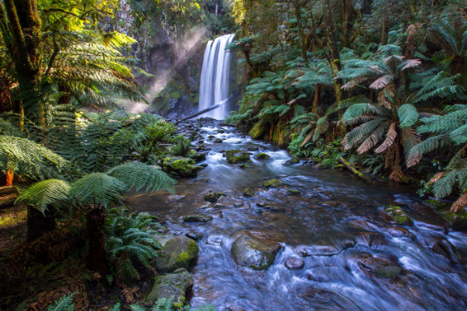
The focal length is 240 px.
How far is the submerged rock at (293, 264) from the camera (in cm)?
327.7
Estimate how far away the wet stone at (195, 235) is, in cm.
376.4
